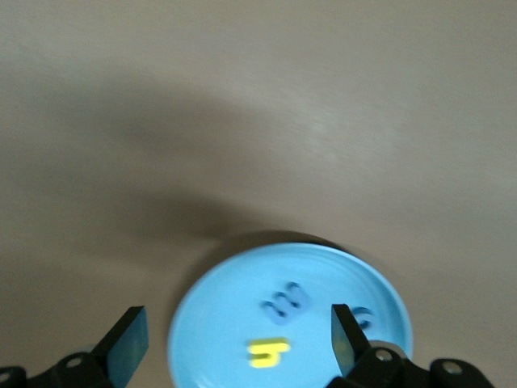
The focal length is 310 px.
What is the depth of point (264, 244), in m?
0.257
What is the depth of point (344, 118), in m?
0.237
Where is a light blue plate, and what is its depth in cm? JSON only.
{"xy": [217, 324], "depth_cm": 26.3}
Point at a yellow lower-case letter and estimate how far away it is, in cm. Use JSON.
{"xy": [266, 353], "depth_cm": 26.9}
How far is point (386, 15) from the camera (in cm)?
22.3
